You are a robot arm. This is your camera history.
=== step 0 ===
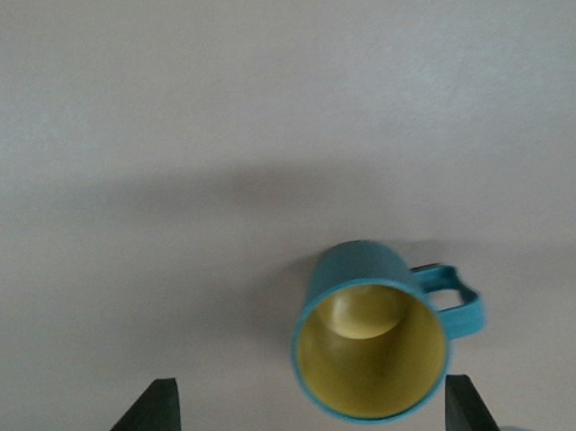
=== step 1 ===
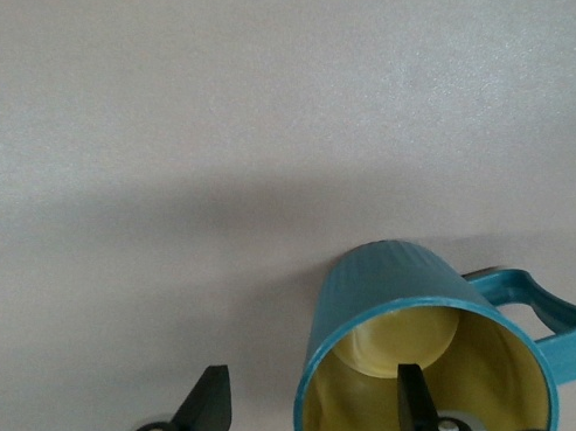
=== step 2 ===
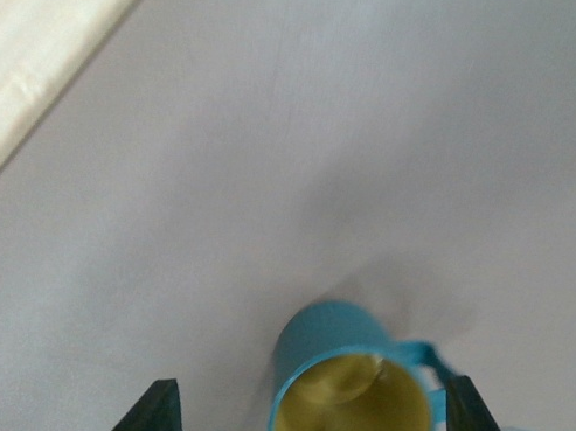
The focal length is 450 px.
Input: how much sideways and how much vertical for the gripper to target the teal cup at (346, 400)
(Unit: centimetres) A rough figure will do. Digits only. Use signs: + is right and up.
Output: (1, -8)
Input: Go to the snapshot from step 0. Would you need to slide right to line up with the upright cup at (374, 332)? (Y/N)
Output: Y
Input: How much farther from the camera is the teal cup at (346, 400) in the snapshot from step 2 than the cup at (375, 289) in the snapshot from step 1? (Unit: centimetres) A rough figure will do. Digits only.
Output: 15
